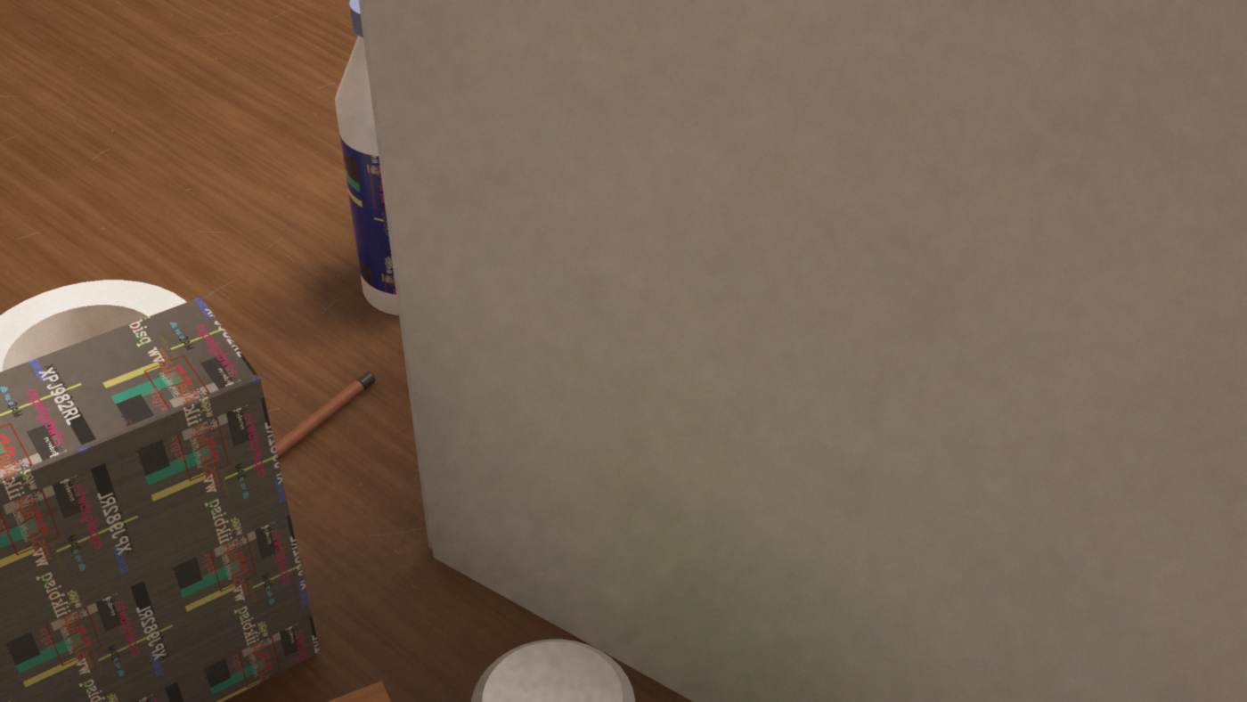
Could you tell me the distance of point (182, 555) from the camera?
567 millimetres

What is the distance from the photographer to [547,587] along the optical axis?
0.65 metres

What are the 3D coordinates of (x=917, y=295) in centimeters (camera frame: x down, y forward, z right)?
(-1.6, 43.3, 8.6)

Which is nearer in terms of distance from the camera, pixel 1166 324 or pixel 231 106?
pixel 1166 324

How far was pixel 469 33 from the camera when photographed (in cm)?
47.9

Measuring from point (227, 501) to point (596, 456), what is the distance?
14.2cm

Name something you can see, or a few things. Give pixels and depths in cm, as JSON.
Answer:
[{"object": "pen", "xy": [323, 413], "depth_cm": 75.2}]

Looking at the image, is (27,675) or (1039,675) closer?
(1039,675)

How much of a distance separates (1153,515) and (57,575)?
14.83 inches

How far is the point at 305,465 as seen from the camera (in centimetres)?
73.4

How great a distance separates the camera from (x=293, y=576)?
610 mm

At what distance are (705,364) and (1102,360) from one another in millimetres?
142

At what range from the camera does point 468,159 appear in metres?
0.51

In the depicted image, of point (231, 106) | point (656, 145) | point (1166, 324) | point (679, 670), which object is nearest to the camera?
point (1166, 324)

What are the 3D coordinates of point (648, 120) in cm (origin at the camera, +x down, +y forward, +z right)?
(-7.1, 45.5, 0.8)

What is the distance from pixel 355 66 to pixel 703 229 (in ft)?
1.07

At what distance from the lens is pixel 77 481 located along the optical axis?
518 millimetres

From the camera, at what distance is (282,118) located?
0.97 meters
